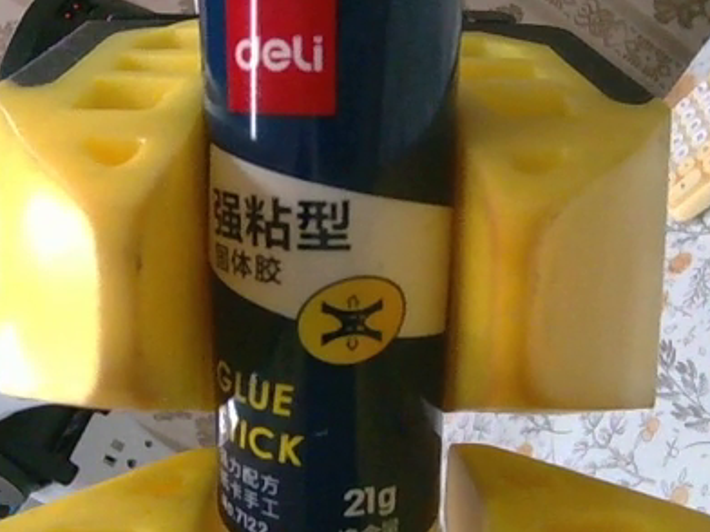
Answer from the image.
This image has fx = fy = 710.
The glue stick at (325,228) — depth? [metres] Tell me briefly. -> Somewhere near 0.060 m.
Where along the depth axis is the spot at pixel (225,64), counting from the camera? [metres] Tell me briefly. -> That's 0.060 m.
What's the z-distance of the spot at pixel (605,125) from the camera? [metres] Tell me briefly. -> About 0.068 m from the camera.
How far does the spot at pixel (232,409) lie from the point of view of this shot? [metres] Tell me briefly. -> That's 0.070 m.
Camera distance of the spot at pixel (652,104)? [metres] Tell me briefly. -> It's roughly 0.076 m from the lens.
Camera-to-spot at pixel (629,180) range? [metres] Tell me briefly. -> About 0.062 m.
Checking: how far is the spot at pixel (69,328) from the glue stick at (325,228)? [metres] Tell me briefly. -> Close to 0.022 m.
